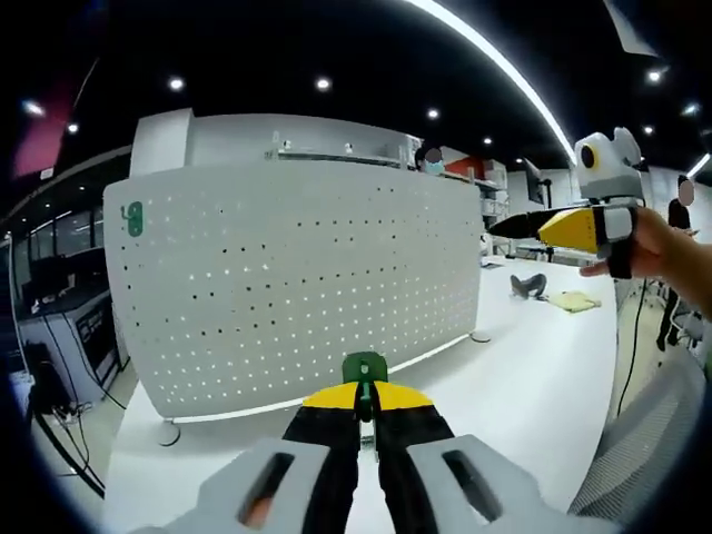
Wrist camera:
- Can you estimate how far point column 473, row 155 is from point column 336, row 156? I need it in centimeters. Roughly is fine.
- I'd say 352 centimeters.
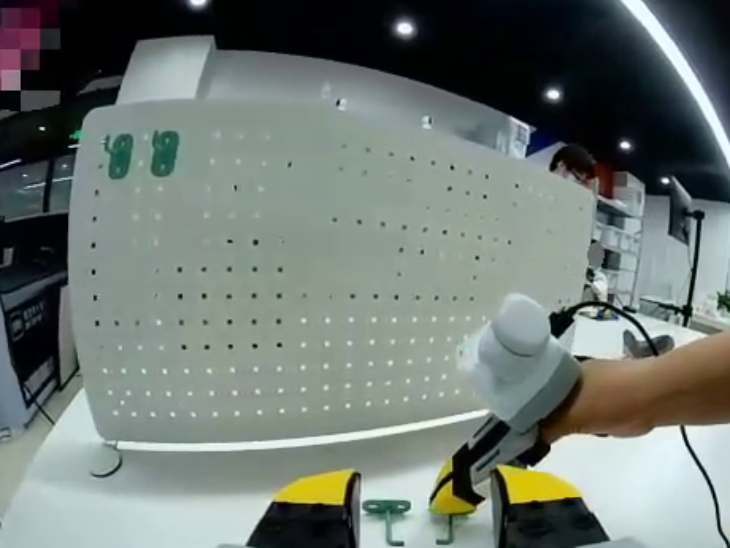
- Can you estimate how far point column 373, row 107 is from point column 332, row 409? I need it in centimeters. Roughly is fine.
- I'd say 297 centimeters.
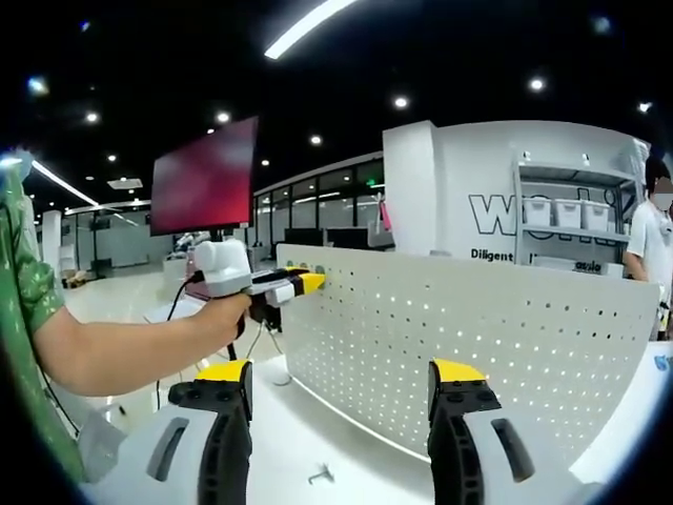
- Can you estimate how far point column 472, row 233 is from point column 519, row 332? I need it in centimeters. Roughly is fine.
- I'd say 255 centimeters.
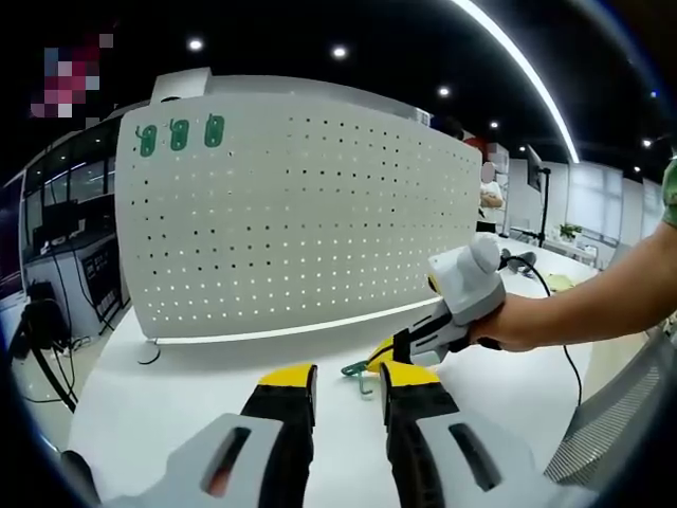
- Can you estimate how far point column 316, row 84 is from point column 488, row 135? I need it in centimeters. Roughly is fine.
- I'd say 368 centimeters.
